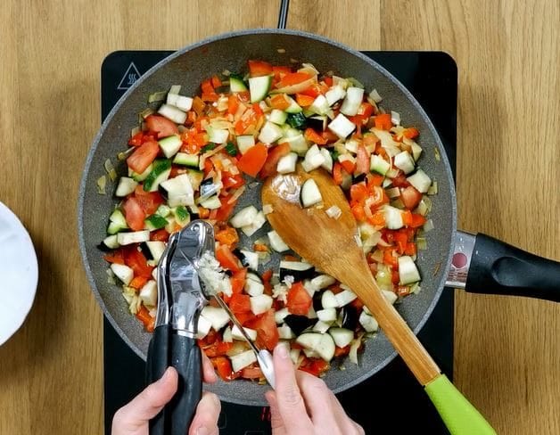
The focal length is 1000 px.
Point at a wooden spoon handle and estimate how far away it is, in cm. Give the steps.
Location: (394, 328)
Opposite edges: (351, 274), (432, 380)
Size in pixels = √((432 − 351)² + (380 − 274)²) = 133 px
Actual size ≈ 9.6 cm
Distance from the camera = focal length × actual size / size in pixels = 1000 × 9.6 / 133 = 72.2 cm
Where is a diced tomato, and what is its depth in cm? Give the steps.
Location: (266, 330)
Opposite edges: (263, 313), (270, 350)
Size in pixels = √((270 − 263)² + (350 − 313)²) = 38 px
Actual size ≈ 2.9 cm
Distance from the camera = focal length × actual size / size in pixels = 1000 × 2.9 / 38 = 76.3 cm
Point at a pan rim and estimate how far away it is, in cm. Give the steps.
Location: (269, 31)
Opposite edges: (85, 162), (454, 200)
Size in pixels = √((454 − 85)² + (200 − 162)²) = 371 px
Actual size ≈ 26.5 cm
Distance from the camera = focal length × actual size / size in pixels = 1000 × 26.5 / 371 = 71.4 cm
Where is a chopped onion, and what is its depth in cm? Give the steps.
Location: (355, 348)
Opposite edges: (352, 362), (360, 332)
Size in pixels = √((360 − 352)² + (362 − 332)²) = 31 px
Actual size ≈ 2.4 cm
Distance from the camera = focal length × actual size / size in pixels = 1000 × 2.4 / 31 = 77.4 cm
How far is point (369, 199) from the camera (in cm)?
76.8
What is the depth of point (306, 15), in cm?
79.8
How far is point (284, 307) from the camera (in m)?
0.78
